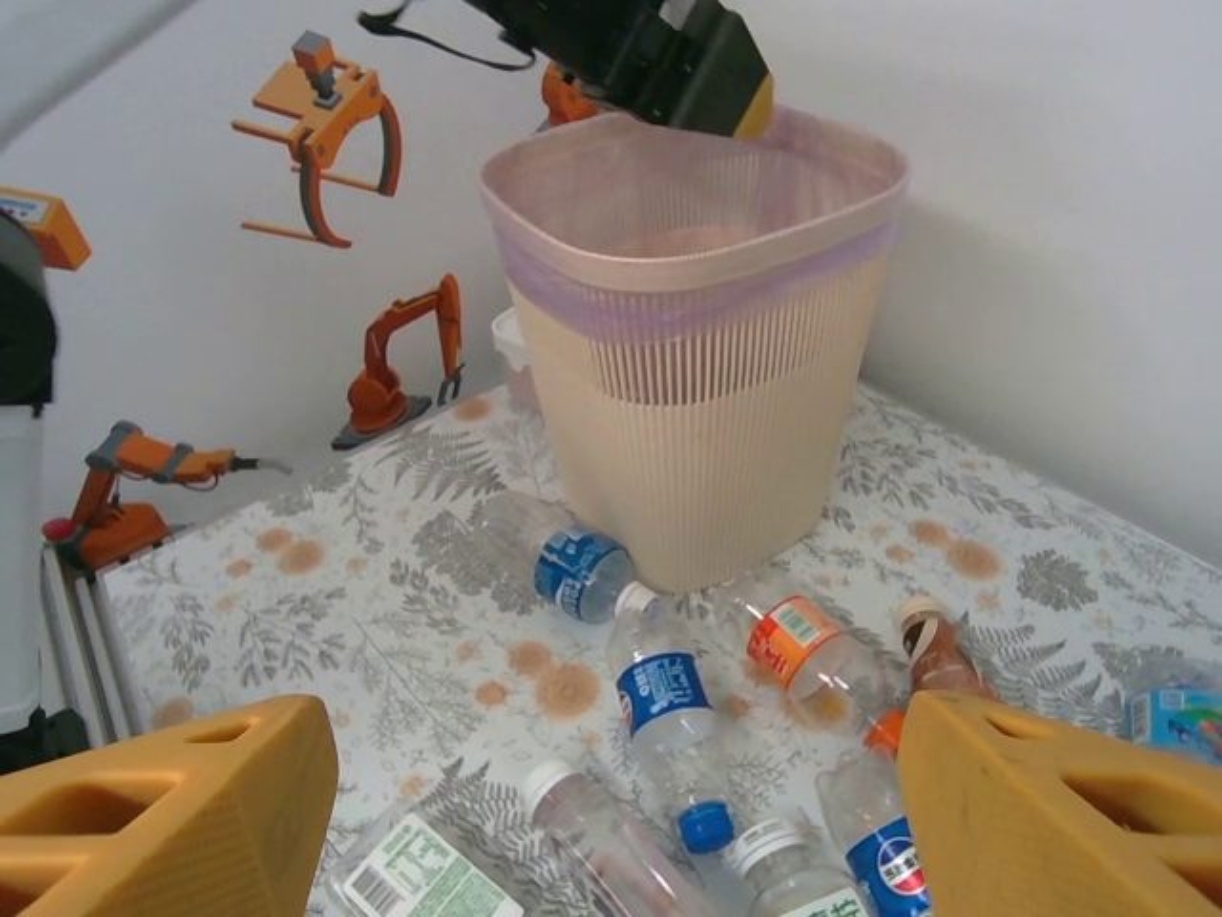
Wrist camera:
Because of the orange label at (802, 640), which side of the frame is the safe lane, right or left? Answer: left
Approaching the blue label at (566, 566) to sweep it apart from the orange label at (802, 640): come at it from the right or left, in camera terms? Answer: right
